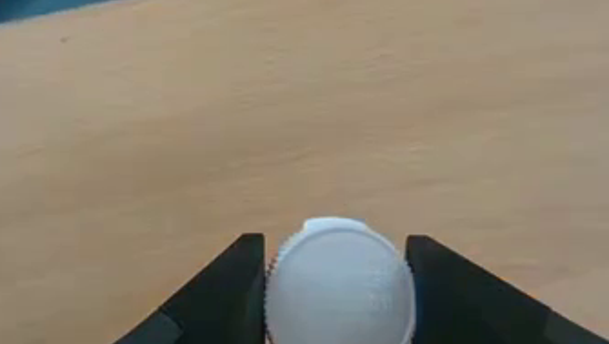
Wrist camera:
closer one? the spot at 180,235 / the spot at 2,20
Tell me briefly. The nearer one is the spot at 180,235.
Find the depth of the spot at 206,31. Use millimetres. Tell me briefly. The camera is 203 mm from the spot at 206,31.
How far does the spot at 157,241 lie from the point of view of this shot in millimetres? Tell me briefly. About 186 mm from the camera.
What's the depth of the spot at 20,46 in this frame in millimetres? Tell me briefly. It's roughly 200 mm from the lens.
